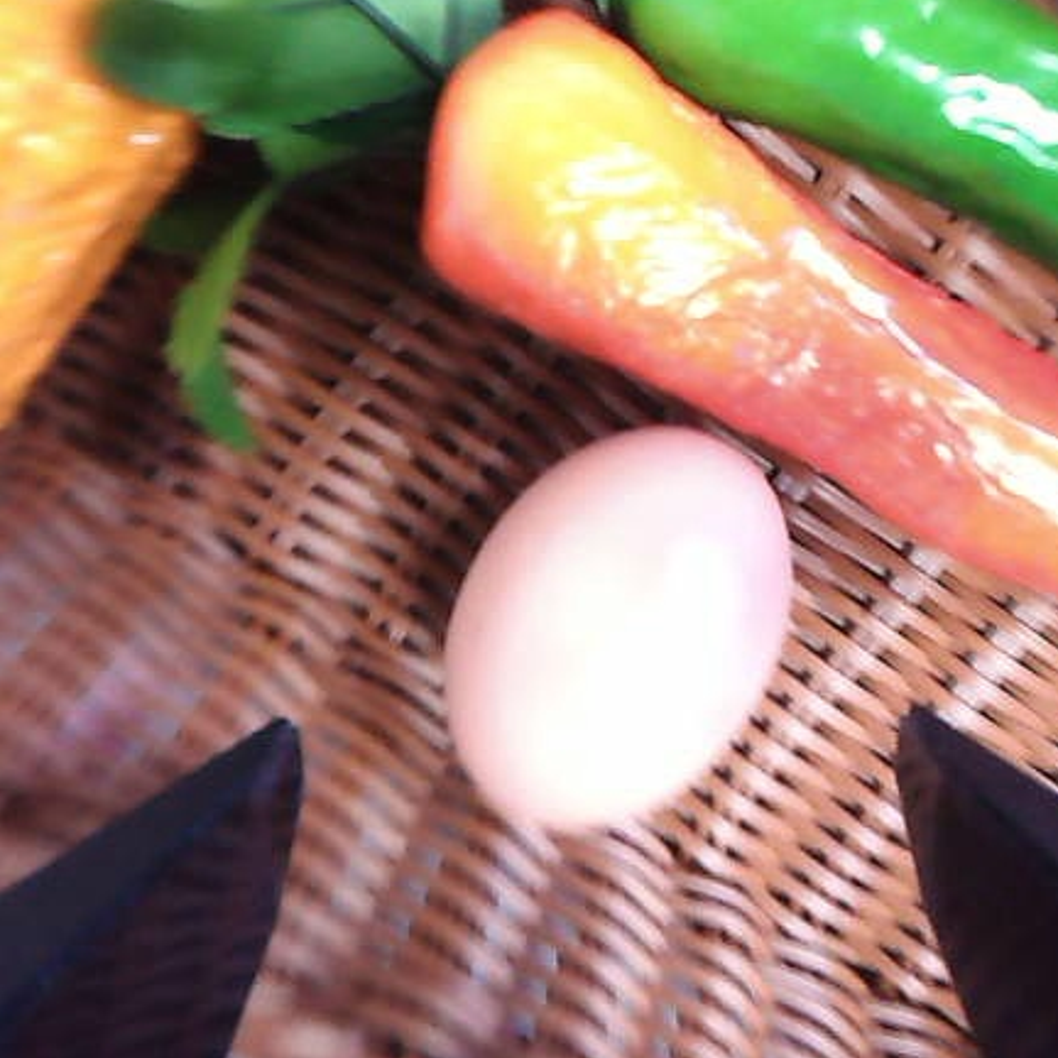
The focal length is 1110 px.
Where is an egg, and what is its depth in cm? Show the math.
Position in the image: (618, 630)
Edge pixels: (504, 817), (726, 447)
Span in pixels = √((726 − 504)² + (817 − 447)²) = 431 px
Physical span ≈ 5.9 cm
Depth = focal length × physical span ÷ span in pixels = 1110 × 5.9 ÷ 431 = 15.2 cm
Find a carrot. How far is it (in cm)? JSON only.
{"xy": [831, 366], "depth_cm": 14.1}
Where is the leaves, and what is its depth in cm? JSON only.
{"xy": [304, 11], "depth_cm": 13.6}
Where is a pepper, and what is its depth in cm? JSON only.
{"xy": [1029, 157], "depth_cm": 13.7}
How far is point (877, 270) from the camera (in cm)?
14.2
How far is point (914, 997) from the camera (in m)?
0.192
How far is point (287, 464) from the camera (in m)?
0.184
